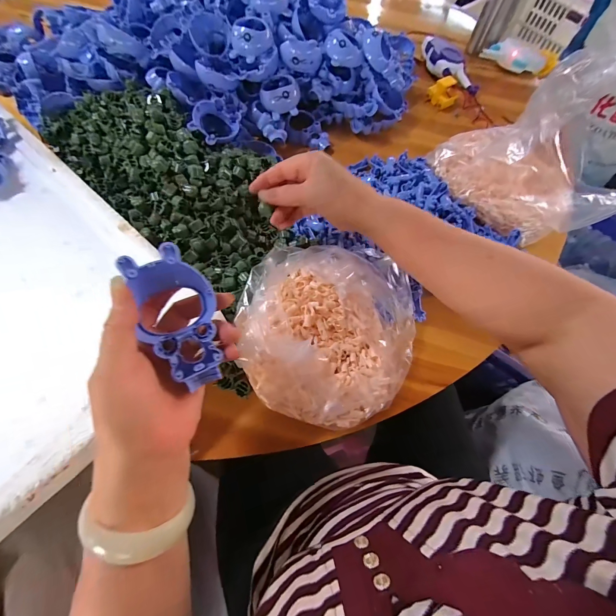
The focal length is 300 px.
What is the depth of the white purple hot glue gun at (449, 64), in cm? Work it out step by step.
Endpoints: (426, 37), (475, 94)
Actual span ≈ 14.1 cm
Span in pixels = √((475 − 426)² + (94 − 37)²) = 75 px
Depth = focal length × actual span ÷ span in pixels = 300 × 14.1 ÷ 75 = 56.4 cm
